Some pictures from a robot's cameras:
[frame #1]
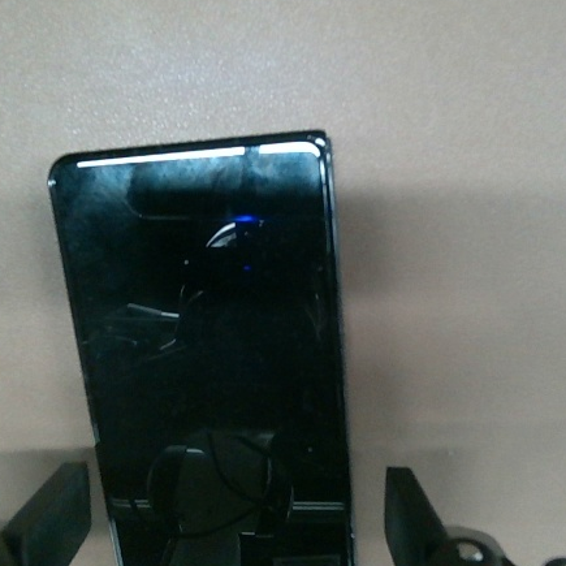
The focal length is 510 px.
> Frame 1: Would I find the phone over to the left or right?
left
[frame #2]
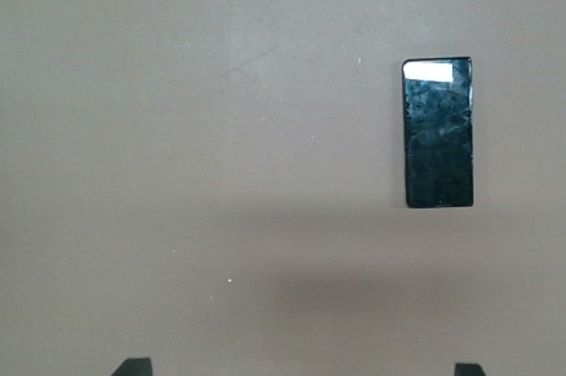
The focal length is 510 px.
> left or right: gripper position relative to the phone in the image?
left
